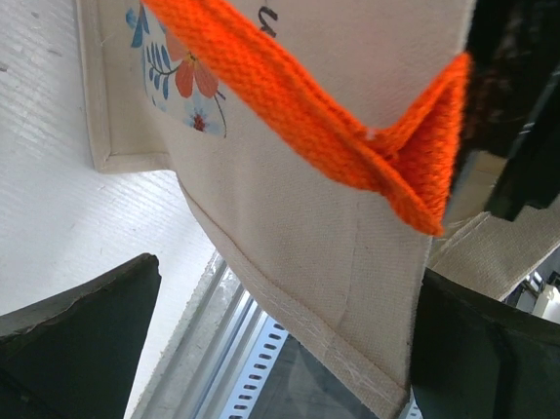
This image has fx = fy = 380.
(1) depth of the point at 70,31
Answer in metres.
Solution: 0.227 metres
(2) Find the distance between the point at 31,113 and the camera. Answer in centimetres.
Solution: 22.3 centimetres
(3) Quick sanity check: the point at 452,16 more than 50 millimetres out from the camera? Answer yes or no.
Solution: yes
